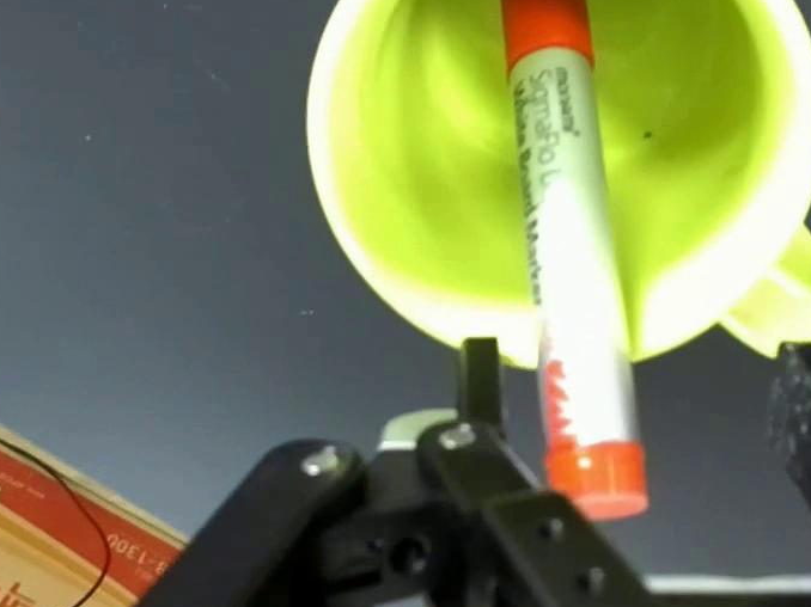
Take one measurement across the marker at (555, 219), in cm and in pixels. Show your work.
Physical size ≈ 1.5 cm
Edges: (524, 222), (608, 214)
Size in pixels = √((608 − 524)² + (222 − 214)²) = 84 px
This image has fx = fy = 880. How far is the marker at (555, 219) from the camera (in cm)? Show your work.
Depth = focal length × physical size ÷ size in pixels = 880 × 1.5 ÷ 84 = 15.7 cm
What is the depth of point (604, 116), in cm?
23.1
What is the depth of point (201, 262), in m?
0.28
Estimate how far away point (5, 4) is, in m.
0.24
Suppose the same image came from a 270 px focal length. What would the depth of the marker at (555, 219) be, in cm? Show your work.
Depth = focal length × physical size ÷ size in pixels = 270 × 1.5 ÷ 84 = 4.8 cm
